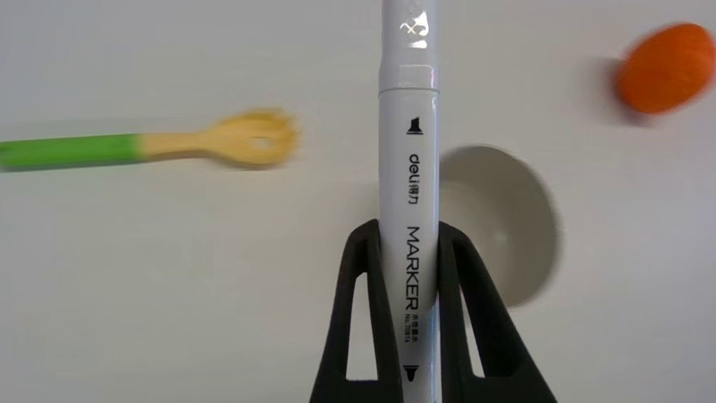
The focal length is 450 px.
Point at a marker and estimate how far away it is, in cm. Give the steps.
Position in the image: (409, 65)
Endpoints: (380, 227), (438, 227)
Span in pixels = 438 - 380 = 58 px
Actual span ≈ 1.3 cm
Depth = focal length × actual span / span in pixels = 450 × 1.3 / 58 = 10.1 cm
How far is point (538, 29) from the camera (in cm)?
43.0
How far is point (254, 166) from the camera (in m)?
0.309
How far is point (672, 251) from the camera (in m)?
0.427
